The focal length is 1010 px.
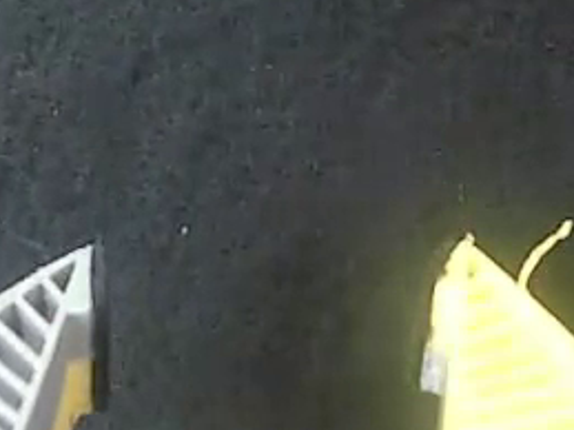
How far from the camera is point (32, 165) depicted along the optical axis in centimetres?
16.9

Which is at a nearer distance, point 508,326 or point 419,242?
point 508,326

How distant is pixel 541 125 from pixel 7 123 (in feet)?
0.296

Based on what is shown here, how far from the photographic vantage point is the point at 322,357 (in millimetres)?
160

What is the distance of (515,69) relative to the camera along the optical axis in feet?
0.563

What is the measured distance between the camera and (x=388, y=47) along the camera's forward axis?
0.173 metres

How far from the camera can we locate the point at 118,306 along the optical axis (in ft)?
0.533

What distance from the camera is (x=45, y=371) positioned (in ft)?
0.339

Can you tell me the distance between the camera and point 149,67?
17.3 cm

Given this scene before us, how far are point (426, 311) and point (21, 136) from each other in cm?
7.4

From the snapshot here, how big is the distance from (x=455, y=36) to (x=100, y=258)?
0.232 feet

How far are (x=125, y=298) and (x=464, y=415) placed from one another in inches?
2.78

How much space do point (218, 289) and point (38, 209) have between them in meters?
0.033

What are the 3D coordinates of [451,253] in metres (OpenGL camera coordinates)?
(0.026, -0.006, -0.163)

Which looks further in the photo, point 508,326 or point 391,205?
point 391,205

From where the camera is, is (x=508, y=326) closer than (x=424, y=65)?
Yes

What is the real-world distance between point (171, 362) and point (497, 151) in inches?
2.47

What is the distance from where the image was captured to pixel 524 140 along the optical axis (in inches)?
6.63

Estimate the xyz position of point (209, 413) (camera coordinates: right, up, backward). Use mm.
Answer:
(-12, -30, -158)

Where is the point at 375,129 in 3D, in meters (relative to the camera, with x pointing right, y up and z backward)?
(0.015, 0.014, -0.169)

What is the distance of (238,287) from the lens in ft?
0.535
